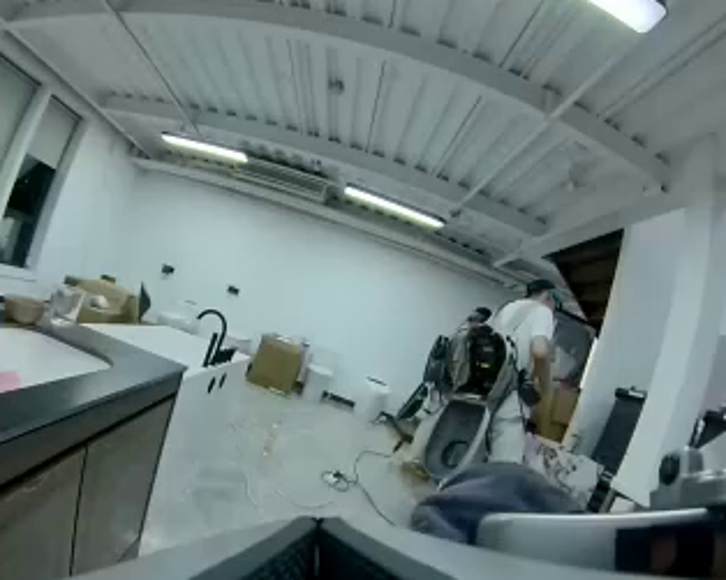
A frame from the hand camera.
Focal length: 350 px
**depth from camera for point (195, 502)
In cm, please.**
132.8 cm

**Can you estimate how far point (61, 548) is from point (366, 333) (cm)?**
484.7 cm

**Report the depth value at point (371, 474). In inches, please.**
101.7 in

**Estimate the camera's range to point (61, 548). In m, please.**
0.344 m

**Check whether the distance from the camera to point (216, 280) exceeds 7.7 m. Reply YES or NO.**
NO

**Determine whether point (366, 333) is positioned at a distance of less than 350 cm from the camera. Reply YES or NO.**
NO

